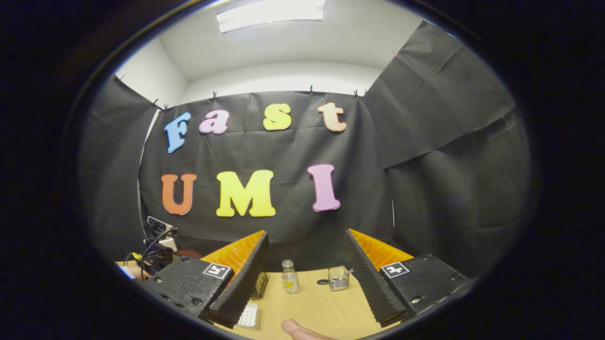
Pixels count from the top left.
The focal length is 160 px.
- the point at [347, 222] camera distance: 828 mm
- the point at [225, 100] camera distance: 950 mm
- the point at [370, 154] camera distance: 939 mm
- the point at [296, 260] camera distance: 736 mm
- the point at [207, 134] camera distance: 872 mm
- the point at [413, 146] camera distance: 643 mm
